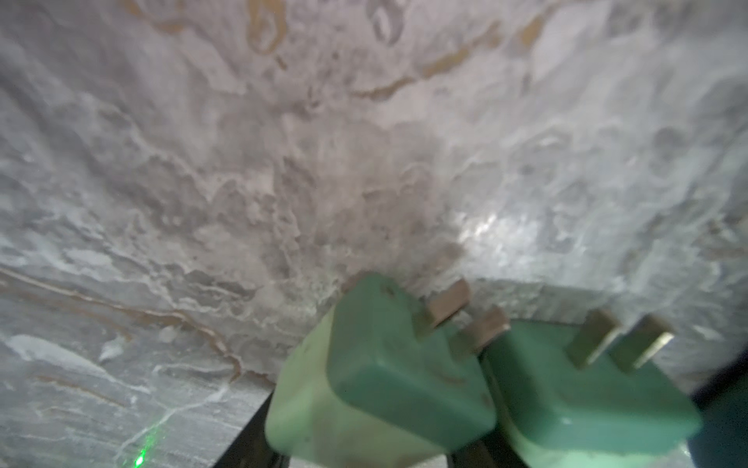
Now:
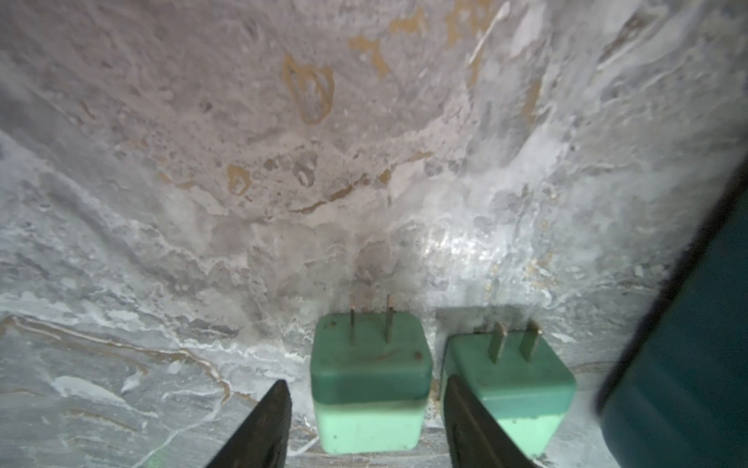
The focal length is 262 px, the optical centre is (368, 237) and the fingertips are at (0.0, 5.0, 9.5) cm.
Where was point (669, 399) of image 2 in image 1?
out of view
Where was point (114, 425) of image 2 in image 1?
[96, 398]
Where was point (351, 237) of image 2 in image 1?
[445, 152]
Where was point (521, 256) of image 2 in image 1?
[706, 206]
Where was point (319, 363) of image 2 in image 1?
[378, 346]
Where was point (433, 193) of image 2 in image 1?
[607, 74]
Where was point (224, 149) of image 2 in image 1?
out of view
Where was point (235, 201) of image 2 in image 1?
[257, 66]
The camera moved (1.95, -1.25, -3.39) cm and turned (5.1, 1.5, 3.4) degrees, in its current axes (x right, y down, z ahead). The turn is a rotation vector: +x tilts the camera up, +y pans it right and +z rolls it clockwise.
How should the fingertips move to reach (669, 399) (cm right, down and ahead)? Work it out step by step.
Same point in image 1: out of view, so can't triangulate
Depth by eye ≈ 10.2 cm
Right of the camera ≈ 11.8 cm
Down from the camera ≈ 5.9 cm
Offset = (right, down, depth) − fingertips = (11.8, 5.9, 10.2) − (0.0, 5.0, 9.5) = (11.8, 0.9, 0.7) cm
Between the fingers? no
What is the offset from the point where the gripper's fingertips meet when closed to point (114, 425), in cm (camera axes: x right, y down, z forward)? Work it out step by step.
Same point in image 1: (96, 398)
Lens distortion: small
Corrected for the turn = (96, 398) rotated by (-5.1, -1.5, -3.4) degrees = (74, 456)
Disparity in x = 74 − 114 = -40 px
Pixels from centre = 74 − 368 = -294 px
Depth = (focal length × move right − pixels from centre × move ahead) / disparity = (262 × 1.95 − (-294) × (-3.39)) / (-40) = (510.9 − 996.66) / (-40) = -485.76 / (-40) = 12.1 cm
Right of the camera ≈ -11.8 cm
Down from the camera ≈ 8.1 cm
Offset = (right, down, depth) − fingertips = (-11.8, 8.1, 12.1) − (0.0, 5.0, 9.5) = (-11.8, 3.1, 2.6) cm
Between the fingers? no
